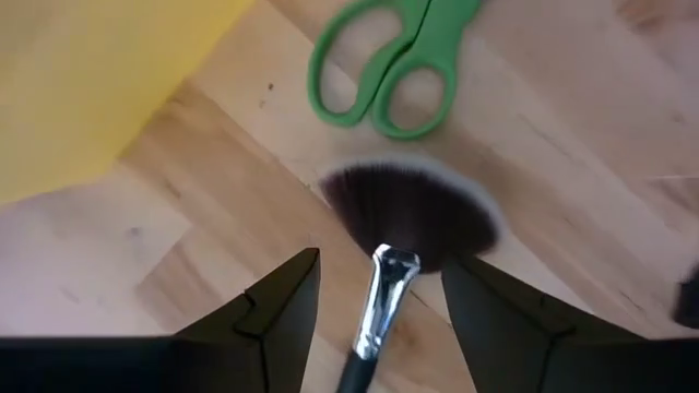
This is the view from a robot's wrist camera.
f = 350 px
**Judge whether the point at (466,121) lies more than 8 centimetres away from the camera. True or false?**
True

